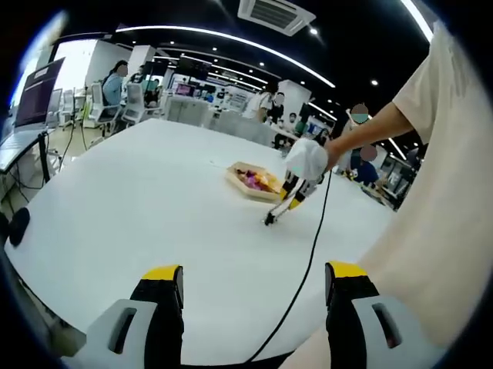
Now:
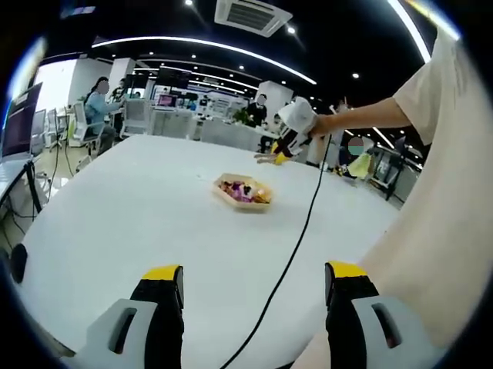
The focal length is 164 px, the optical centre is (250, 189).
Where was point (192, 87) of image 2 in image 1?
[211, 79]
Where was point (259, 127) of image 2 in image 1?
[275, 124]
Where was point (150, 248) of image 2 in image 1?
[157, 223]
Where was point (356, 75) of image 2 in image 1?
[375, 82]
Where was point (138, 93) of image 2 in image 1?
[157, 80]
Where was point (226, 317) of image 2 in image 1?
[226, 300]
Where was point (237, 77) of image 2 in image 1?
[257, 73]
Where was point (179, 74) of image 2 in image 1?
[198, 65]
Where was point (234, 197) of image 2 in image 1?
[246, 184]
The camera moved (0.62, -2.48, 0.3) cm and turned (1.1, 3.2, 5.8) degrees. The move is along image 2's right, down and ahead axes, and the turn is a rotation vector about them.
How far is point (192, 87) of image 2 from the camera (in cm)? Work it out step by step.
In image 1: (211, 79)
Lens distortion: too large to triangulate
Estimated depth ~ 487.5 cm
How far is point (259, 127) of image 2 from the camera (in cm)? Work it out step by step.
In image 1: (275, 124)
Lens distortion: small
Corrected for the turn = (275, 124) rotated by (-1.1, -3.2, -5.8) degrees = (259, 126)
Disparity in y = 126 - 127 = -1 px, too small to triangulate
Estimated depth ~ 364.8 cm
